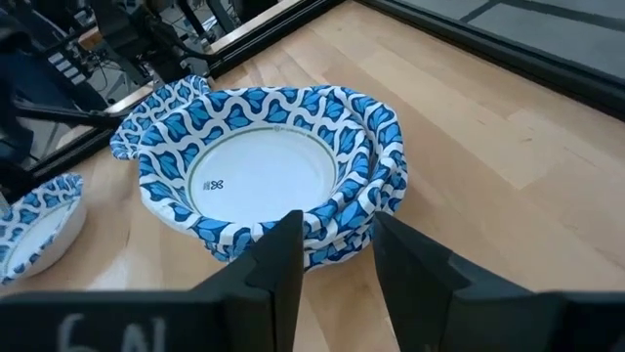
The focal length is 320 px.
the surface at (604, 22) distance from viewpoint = 1381 millimeters
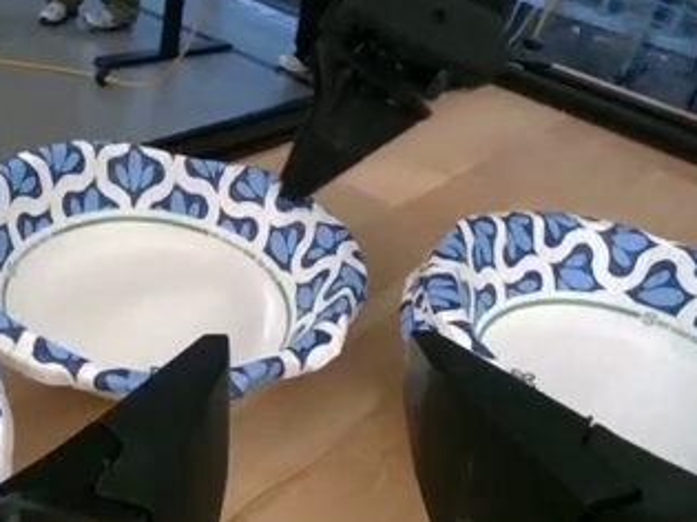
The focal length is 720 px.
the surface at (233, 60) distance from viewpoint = 2946 millimeters
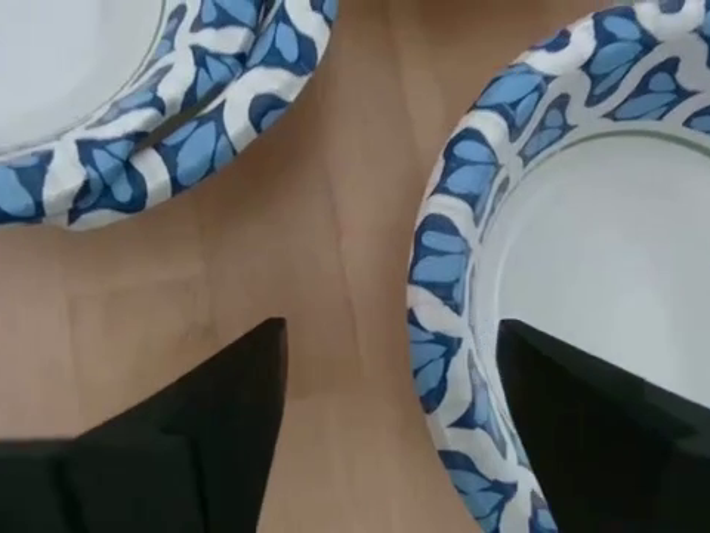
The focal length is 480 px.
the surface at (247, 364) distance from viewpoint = 81 millimeters
